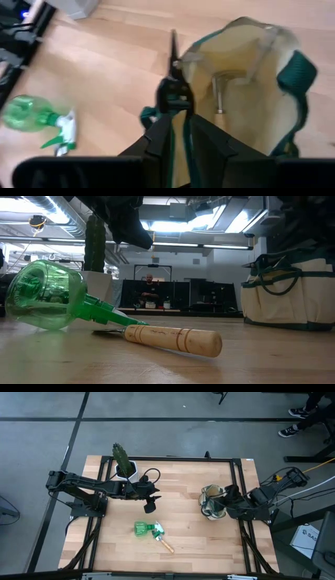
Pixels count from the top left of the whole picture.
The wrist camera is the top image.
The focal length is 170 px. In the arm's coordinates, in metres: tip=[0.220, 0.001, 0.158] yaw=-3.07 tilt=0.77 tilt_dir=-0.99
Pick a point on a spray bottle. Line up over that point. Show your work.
Spray bottle: pixel (31, 113)
Spot straight below the gripper: (223, 135)
Gap right in the image ≈ -0.407 m
Gap up in the image ≈ 0.055 m
Image right, in the arm's axes = (cos(yaw), sin(yaw)) = (cos(-3.07), sin(-3.07)) = (-0.997, -0.072)
Image up, in the arm's axes = (-sin(yaw), cos(yaw)) = (0.072, -0.997)
Move = gap right × image right + gap up × image up = -0.407 × (-0.997, -0.072) + 0.055 × (0.072, -0.997) = (0.410, -0.026) m
New position = tip + move = (0.220, 0.001) + (0.410, -0.026) = (0.630, -0.025) m
Distance to move = √(0.410² + (-0.026)²) = 0.411 m
Already lined up (within 0.02 m)? 0.411 ≥ 0.02, so no
